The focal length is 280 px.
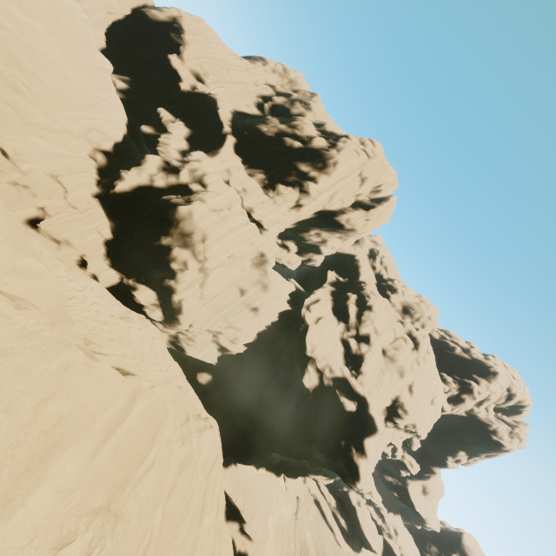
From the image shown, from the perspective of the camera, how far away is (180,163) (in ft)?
92.8

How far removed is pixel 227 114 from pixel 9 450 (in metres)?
37.1

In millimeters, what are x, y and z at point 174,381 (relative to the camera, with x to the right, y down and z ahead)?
(-5534, 5534, 14820)

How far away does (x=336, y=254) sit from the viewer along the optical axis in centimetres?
5584

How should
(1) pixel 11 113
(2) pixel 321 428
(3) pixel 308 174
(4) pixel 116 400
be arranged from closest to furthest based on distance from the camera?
(4) pixel 116 400, (1) pixel 11 113, (2) pixel 321 428, (3) pixel 308 174

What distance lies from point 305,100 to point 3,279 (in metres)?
46.1

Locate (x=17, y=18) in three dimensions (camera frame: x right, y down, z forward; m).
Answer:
(-19.39, -19.33, 20.72)

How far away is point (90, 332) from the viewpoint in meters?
12.6

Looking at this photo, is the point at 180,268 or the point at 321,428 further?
the point at 321,428

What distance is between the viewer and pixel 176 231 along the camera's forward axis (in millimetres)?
26938

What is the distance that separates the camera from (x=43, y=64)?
2272cm

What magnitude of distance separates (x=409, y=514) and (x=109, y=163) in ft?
336

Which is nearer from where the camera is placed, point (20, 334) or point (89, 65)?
point (20, 334)

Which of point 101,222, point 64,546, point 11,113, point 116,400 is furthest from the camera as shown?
point 101,222

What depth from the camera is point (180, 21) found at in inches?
1409

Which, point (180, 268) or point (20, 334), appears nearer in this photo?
point (20, 334)

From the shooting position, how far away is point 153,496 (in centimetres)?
518

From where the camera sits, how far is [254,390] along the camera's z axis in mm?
32625

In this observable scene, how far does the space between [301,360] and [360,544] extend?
45.4 meters

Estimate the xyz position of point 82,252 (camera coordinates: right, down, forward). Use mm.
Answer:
(-18284, -2403, 26062)

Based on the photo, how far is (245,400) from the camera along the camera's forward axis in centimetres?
3353

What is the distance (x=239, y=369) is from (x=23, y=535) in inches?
1235

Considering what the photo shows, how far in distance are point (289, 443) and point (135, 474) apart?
105ft
